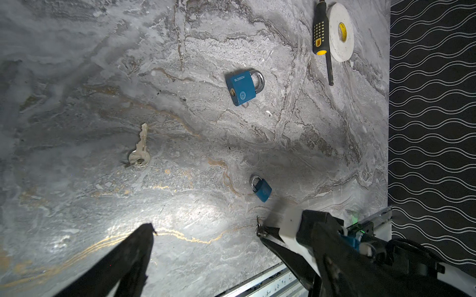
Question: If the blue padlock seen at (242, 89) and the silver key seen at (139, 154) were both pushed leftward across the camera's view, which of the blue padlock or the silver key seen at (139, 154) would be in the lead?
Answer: the silver key

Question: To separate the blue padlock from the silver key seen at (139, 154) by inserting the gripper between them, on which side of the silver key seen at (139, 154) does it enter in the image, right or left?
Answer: right

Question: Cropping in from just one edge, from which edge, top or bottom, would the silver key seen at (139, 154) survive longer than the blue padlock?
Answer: top

